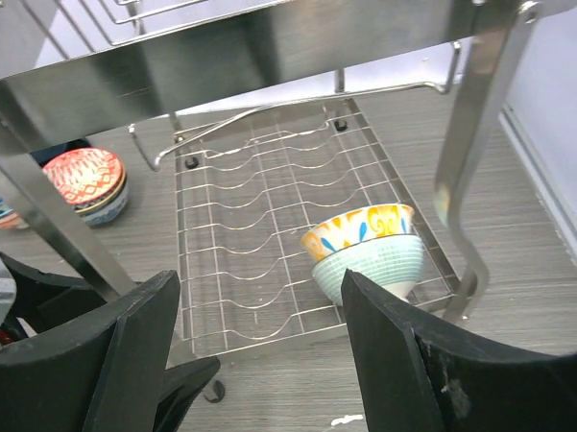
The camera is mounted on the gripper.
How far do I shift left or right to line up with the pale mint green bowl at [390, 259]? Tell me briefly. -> 0.113 metres right.
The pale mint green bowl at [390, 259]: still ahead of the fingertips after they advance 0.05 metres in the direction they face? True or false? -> True.
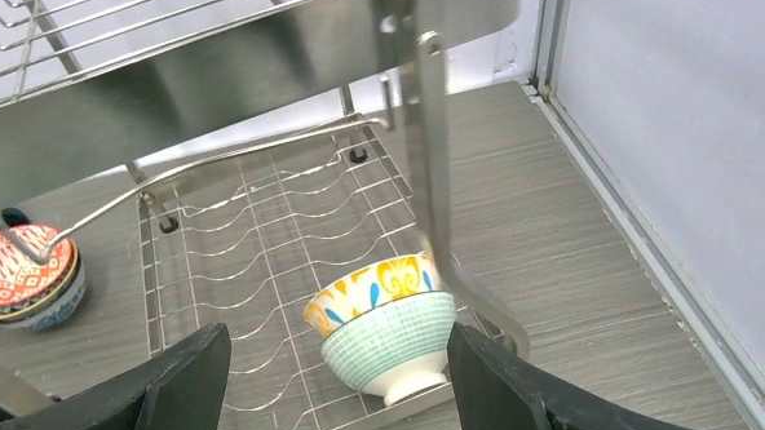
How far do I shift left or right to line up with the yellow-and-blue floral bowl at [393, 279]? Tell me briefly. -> 0.037 metres right.
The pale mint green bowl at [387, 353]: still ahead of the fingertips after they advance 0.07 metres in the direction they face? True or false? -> True.
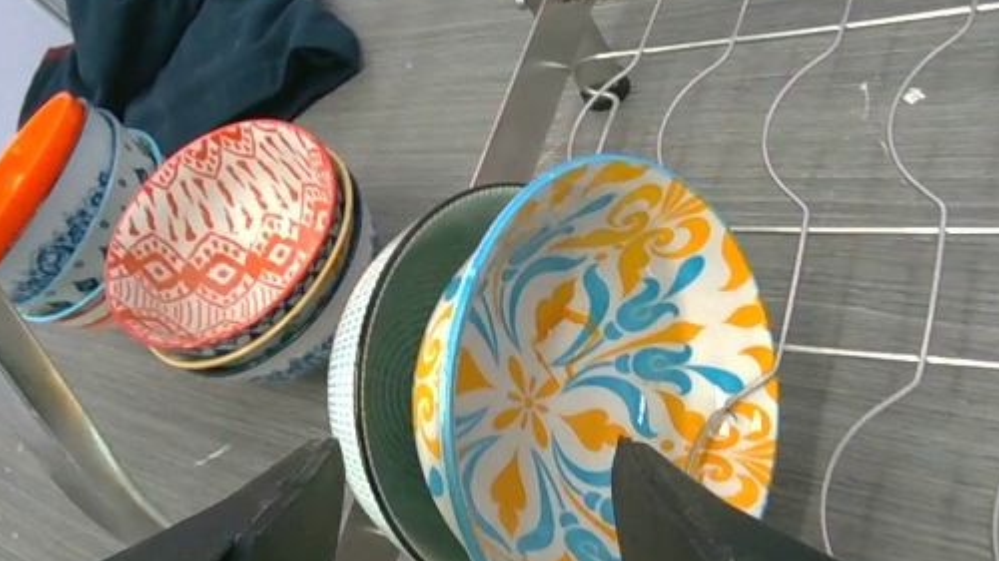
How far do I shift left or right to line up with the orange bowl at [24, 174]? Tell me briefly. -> 0.216 metres left.
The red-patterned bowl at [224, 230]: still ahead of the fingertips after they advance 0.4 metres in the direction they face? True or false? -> False.
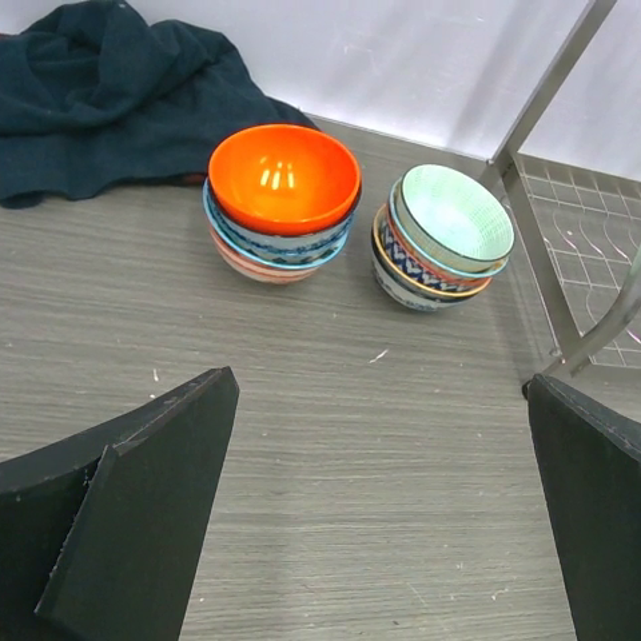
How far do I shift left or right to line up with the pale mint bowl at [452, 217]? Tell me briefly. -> 0.062 metres right.
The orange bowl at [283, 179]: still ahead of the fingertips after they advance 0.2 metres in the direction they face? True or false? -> True.
